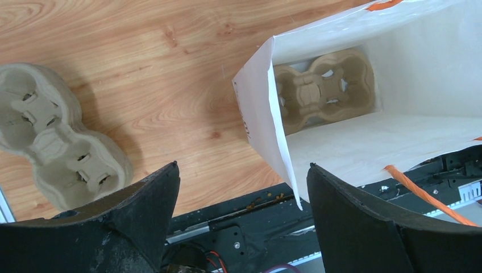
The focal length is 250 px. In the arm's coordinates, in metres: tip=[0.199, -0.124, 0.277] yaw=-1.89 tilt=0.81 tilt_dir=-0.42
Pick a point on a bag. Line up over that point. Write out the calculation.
Bag: pixel (417, 37)
Going straight down, the gripper lands at: (226, 134)
Gap right in the image ≈ 0.212 m
Gap up in the image ≈ 0.126 m
Image right, in the arm's axes = (cos(yaw), sin(yaw)) = (cos(-1.89), sin(-1.89)) = (-0.314, -0.949)
Image up, in the arm's axes = (-sin(yaw), cos(yaw)) = (0.949, -0.314)
Move = gap right × image right + gap up × image up = 0.212 × (-0.314, -0.949) + 0.126 × (0.949, -0.314) = (0.053, -0.241) m
Goal = tip + move = (0.199, -0.124) + (0.053, -0.241) = (0.252, -0.365) m
Length of the move = √(0.053² + (-0.241)²) = 0.247 m
Lined up to begin with (within 0.02 m)? 0.247 ≥ 0.02, so no
